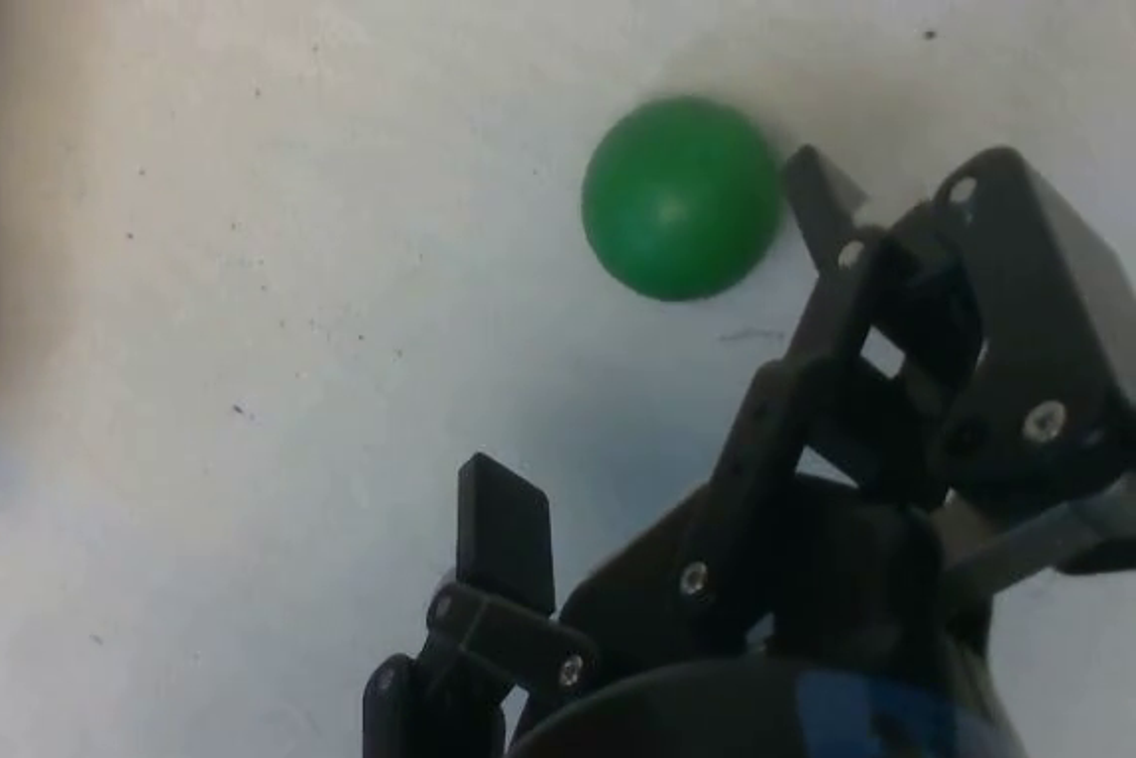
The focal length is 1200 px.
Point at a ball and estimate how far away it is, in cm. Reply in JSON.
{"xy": [679, 197], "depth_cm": 24.9}
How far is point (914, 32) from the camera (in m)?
0.260
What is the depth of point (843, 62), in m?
0.266
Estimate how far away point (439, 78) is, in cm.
27.8
